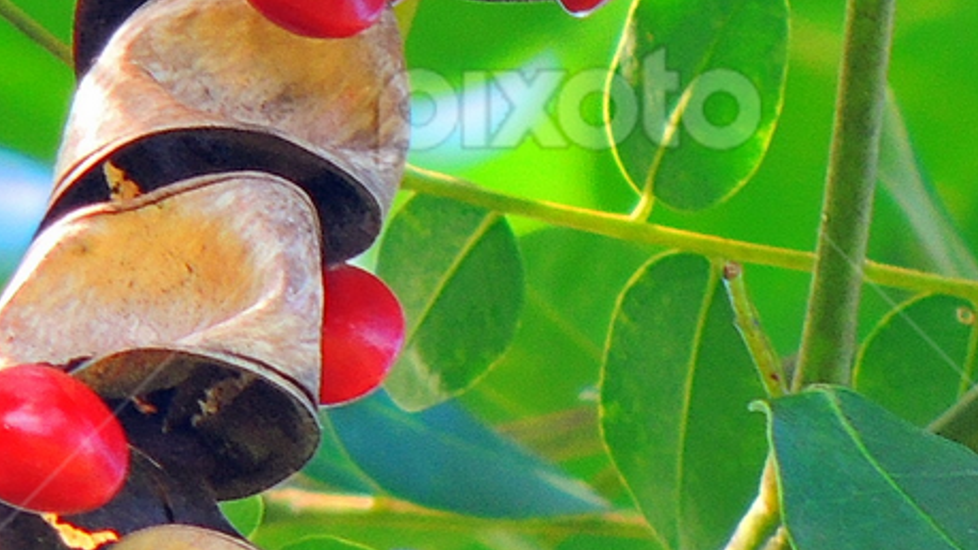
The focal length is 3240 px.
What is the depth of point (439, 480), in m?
0.208
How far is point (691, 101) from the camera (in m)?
0.207
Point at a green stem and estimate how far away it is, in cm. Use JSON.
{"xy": [849, 184], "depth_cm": 16.5}
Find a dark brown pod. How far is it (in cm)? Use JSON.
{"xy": [237, 111], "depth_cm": 15.4}
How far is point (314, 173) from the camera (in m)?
0.155
